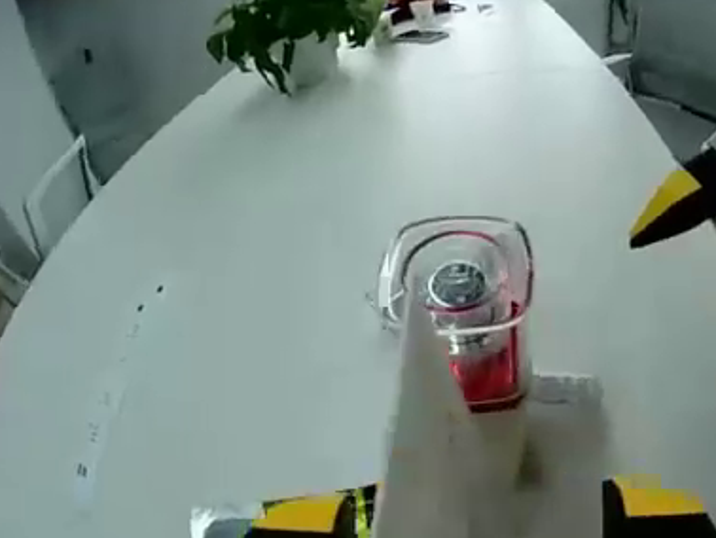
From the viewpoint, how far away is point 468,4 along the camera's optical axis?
1.241 metres

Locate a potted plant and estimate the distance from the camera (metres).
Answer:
[296,14], 0.659 metres

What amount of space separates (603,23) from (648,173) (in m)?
1.999

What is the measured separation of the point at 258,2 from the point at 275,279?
0.628 metres

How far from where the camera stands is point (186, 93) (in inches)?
96.56

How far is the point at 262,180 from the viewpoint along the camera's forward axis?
1.775 feet

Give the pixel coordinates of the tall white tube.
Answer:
[440, 497]

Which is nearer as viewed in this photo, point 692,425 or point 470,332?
point 470,332

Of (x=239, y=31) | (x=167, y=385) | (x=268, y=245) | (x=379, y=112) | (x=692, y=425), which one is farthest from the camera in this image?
(x=239, y=31)

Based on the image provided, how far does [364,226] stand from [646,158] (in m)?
0.325

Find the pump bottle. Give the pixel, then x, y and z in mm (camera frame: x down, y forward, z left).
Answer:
[478,336], at (18, 104, -32)

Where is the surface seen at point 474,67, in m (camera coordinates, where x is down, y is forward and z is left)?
(-0.383, 0.659, -0.196)

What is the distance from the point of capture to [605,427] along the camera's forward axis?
0.193 meters

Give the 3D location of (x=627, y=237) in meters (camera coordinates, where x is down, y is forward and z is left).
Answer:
(-0.032, 0.285, -0.228)

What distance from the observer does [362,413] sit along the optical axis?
0.257 metres

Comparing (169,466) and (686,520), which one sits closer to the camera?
(686,520)

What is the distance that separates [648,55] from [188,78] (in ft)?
8.662

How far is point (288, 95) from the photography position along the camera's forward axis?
2.658 feet

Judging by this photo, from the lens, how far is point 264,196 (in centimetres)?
50.7

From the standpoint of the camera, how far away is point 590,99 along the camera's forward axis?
1.559 ft
